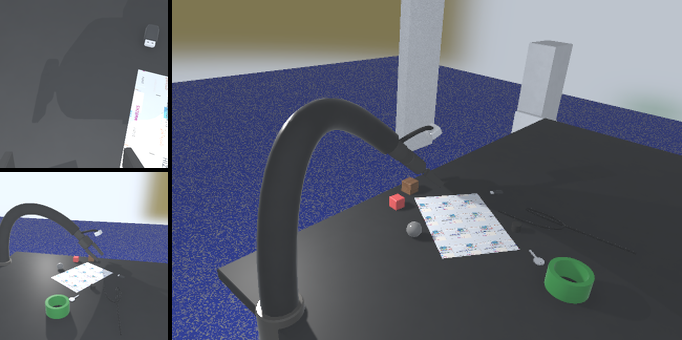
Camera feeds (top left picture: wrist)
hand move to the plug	right: 0.125 m, up: 0.093 m, forward: 0.140 m
